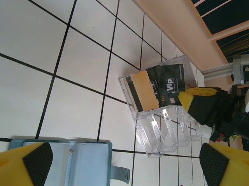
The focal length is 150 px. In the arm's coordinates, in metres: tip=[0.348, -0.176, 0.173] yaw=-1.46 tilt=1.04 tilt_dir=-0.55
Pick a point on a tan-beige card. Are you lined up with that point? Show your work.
Tan-beige card: at (144, 93)
Going straight down, the gripper lands at: (35, 143)
Error right in the picture ≈ 0.189 m
Error up in the picture ≈ 0.103 m
Picture right, in the arm's axes = (cos(yaw), sin(yaw)) = (cos(-1.46), sin(-1.46)) = (0.111, -0.994)
Picture up, in the arm's axes = (-sin(yaw), cos(yaw)) = (0.994, 0.111)
Move = error right × picture right + error up × picture up = 0.189 × (0.111, -0.994) + 0.103 × (0.994, 0.111) = (0.123, -0.176) m
Goal = tip + move = (0.348, -0.176) + (0.123, -0.176) = (0.471, -0.352) m
Length of the move = √(0.123² + (-0.176)²) = 0.215 m
Lined up (within 0.02 m)? 0.215 ≥ 0.02, so no
